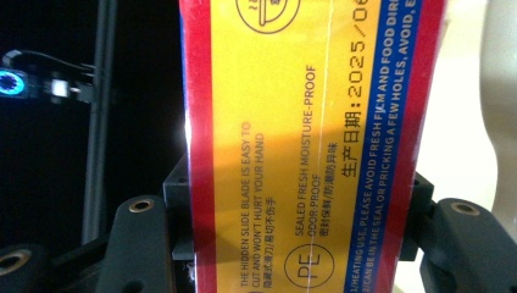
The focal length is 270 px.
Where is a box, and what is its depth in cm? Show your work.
Pixel: (311, 147)
Edge pixels: (189, 146), (417, 146)
Apparent size = 417 − 189 = 228 px
True size ≈ 5.6 cm
Distance from the camera = focal length × true size / apparent size = 270 × 5.6 / 228 = 6.6 cm
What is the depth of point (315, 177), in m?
0.067
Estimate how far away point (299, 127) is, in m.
0.063
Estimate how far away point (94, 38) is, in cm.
72.8
